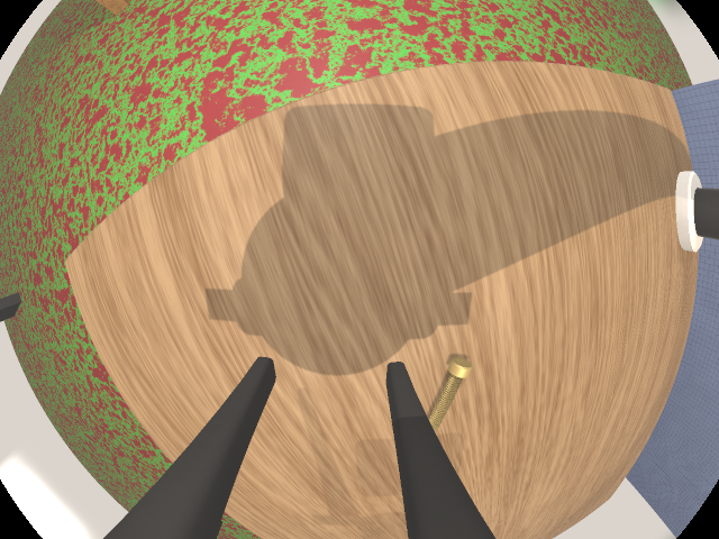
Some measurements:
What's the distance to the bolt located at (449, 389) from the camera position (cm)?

It's roughly 12.2 cm from the lens.

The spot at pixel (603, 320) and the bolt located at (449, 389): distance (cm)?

My estimate is 13.6 cm.

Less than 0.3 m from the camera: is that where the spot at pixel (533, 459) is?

yes

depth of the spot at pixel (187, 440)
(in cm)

Close to 14.1 cm.

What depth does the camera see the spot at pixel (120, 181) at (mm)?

Estimated at 719 mm.

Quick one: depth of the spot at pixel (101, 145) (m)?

About 0.676 m.

